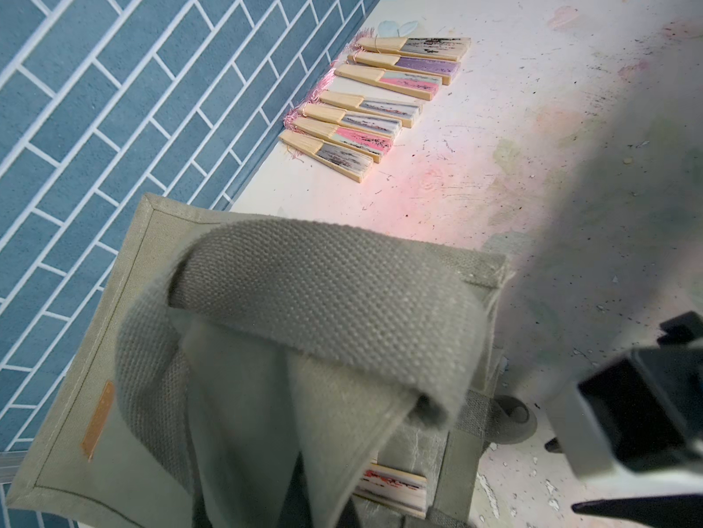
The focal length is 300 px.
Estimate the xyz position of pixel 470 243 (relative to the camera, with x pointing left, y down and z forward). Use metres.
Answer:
(-0.137, -0.020, 0.372)

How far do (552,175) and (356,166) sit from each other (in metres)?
0.24

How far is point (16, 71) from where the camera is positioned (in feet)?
0.97

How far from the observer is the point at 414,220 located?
407mm

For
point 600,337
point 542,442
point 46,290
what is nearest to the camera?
point 542,442

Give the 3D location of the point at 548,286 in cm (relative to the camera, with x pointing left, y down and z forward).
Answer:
(-20.0, 2.3, 33.2)

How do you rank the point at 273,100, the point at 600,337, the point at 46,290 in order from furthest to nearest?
the point at 273,100, the point at 46,290, the point at 600,337

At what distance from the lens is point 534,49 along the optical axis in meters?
0.46

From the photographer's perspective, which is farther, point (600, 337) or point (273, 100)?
point (273, 100)

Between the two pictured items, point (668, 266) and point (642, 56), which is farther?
point (642, 56)

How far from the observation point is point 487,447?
28.8 centimetres

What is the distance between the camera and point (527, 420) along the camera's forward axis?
290 millimetres

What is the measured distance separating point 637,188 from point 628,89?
12.5 cm

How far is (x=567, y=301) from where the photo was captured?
32.3 centimetres

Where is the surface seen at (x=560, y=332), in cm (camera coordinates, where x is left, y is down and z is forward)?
(-20.1, 6.4, 31.3)

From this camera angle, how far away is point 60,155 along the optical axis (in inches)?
13.58

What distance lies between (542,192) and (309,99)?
1.335 ft

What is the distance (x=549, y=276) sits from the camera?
13.21 inches

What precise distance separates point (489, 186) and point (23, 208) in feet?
1.93

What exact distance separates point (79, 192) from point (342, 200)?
36.9 centimetres

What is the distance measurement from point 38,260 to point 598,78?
0.76m

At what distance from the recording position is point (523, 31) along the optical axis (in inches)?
18.84

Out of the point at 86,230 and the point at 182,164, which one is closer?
the point at 86,230
